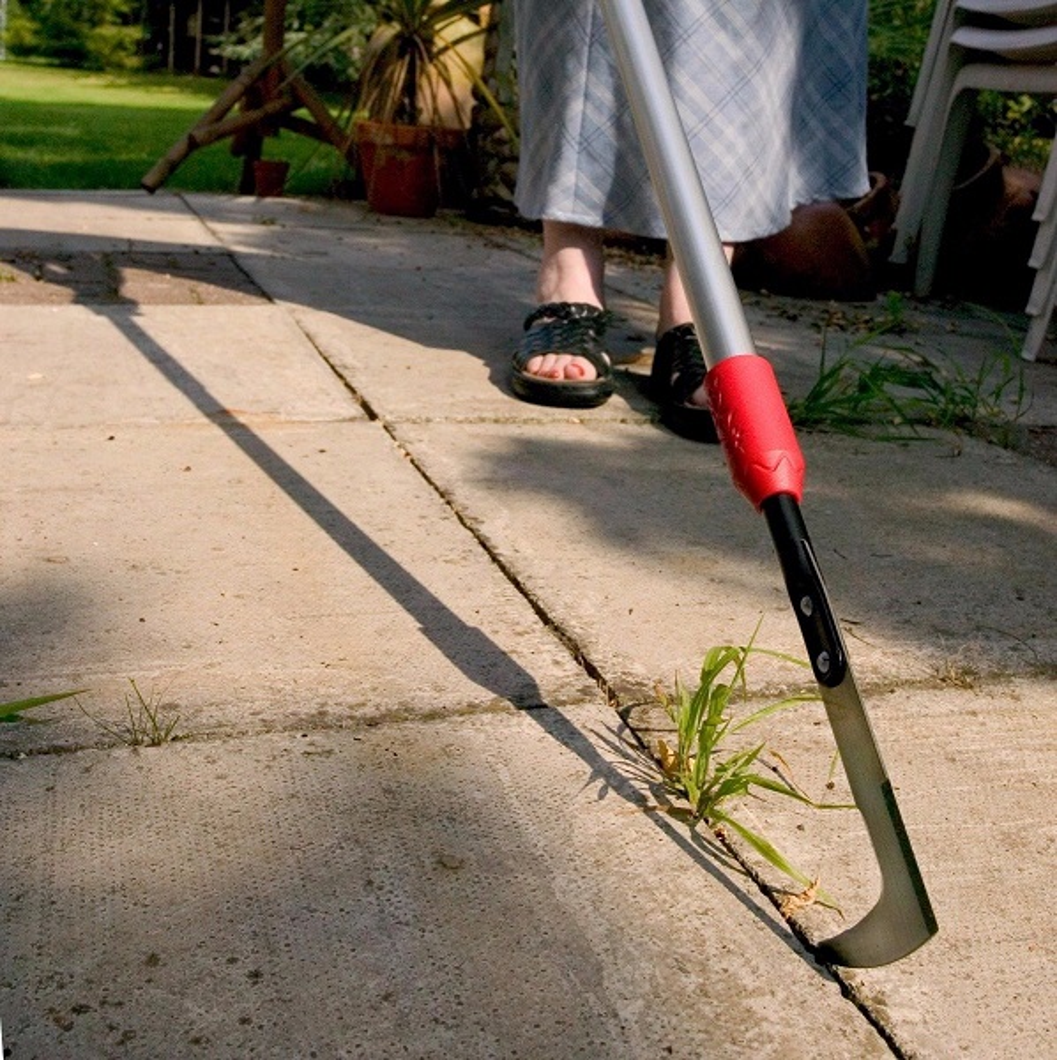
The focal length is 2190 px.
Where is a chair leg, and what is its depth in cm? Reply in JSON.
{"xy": [923, 154], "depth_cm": 351.3}
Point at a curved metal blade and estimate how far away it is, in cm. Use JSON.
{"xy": [886, 838], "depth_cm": 137.0}
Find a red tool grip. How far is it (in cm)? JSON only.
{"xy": [755, 428], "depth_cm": 141.4}
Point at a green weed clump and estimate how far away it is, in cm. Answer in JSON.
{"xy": [725, 765], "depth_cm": 154.3}
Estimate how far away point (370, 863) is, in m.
1.462
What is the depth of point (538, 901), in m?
1.440
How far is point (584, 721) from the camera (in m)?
1.631
